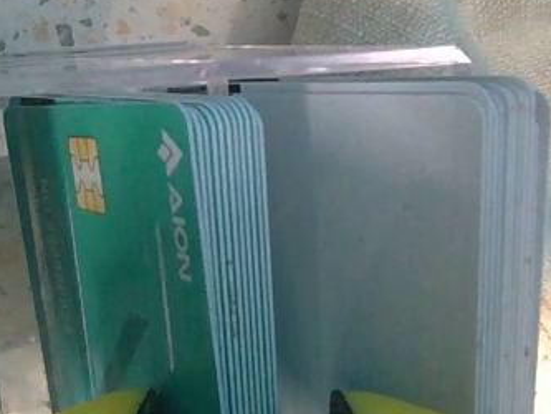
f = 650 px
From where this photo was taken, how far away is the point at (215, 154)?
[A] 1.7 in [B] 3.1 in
[B] 3.1 in

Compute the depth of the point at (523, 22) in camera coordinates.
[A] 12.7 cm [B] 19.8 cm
[A] 12.7 cm

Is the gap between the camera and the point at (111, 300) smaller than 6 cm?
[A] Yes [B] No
[B] No

